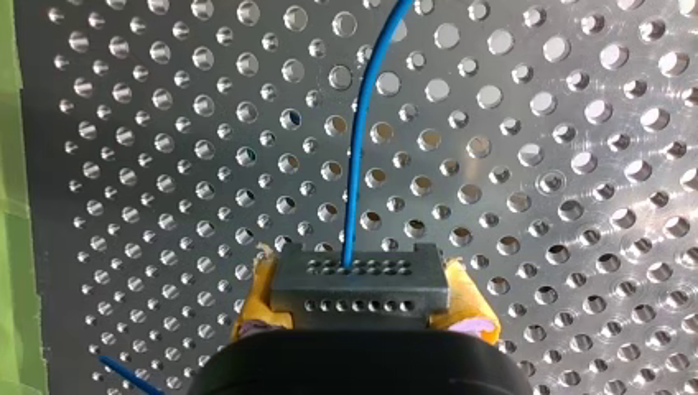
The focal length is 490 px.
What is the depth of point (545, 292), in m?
0.219
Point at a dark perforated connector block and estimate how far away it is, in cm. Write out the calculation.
Pixel: (384, 293)
Endpoints: (272, 286), (446, 286)
Size in pixels = 446 − 272 = 174 px
Physical size ≈ 3.9 cm
Depth = focal length × physical size ÷ size in pixels = 490 × 3.9 ÷ 174 = 11.0 cm
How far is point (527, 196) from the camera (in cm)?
20.5
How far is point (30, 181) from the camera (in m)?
0.254
